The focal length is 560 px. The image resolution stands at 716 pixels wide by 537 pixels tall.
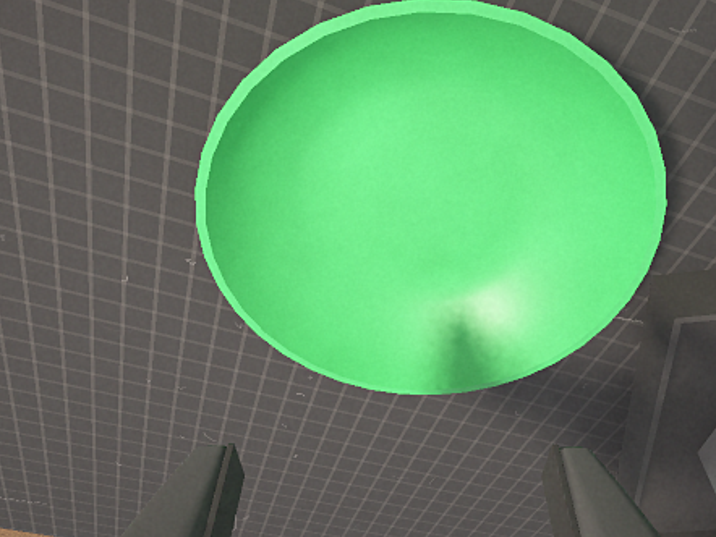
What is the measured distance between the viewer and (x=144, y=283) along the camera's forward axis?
24.6 centimetres

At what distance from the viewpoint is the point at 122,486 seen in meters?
0.350

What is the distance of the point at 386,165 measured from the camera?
7.77 inches

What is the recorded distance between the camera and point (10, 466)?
1.126 feet

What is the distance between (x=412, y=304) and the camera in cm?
23.0

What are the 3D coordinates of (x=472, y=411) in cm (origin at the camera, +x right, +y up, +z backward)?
(6.0, -7.5, -28.4)

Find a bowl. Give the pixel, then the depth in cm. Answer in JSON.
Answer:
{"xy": [430, 196], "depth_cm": 20.3}

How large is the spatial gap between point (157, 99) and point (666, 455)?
0.301 m

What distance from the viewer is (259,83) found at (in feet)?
0.503

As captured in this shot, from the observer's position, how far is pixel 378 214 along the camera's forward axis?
0.210 m

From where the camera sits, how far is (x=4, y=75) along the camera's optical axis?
194 millimetres

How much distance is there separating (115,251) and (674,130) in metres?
0.216

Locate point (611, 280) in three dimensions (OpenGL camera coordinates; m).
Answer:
(0.089, -0.004, -0.190)

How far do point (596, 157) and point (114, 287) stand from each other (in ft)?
0.654
